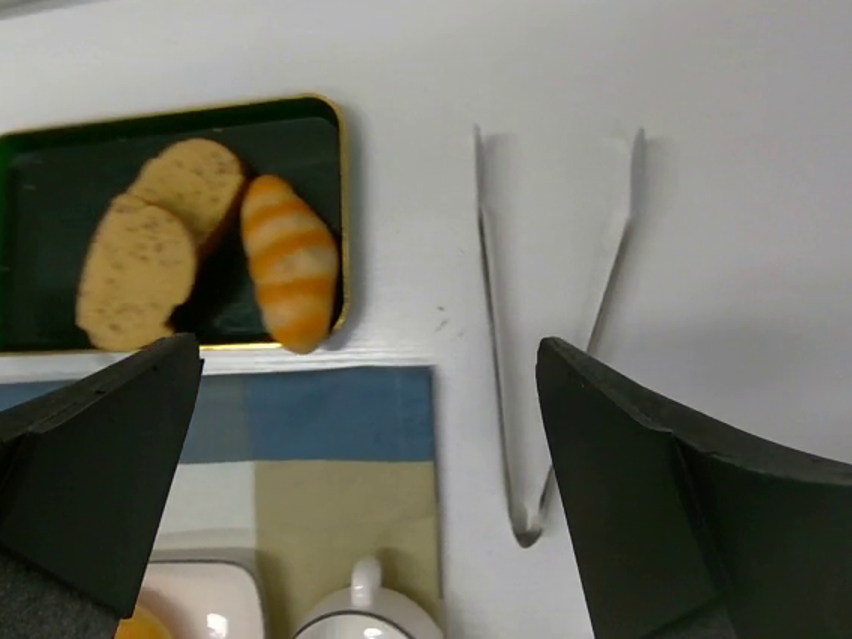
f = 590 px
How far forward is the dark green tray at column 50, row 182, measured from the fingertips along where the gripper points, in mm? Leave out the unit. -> 286
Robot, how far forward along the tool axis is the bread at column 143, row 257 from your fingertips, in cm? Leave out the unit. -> 18.9
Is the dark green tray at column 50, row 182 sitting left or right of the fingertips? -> left
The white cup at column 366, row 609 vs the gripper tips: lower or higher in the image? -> lower
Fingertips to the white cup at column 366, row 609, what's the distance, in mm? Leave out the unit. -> 268
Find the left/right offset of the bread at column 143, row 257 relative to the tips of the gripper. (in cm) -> 16.6 to the left
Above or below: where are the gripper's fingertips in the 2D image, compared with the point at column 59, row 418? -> above
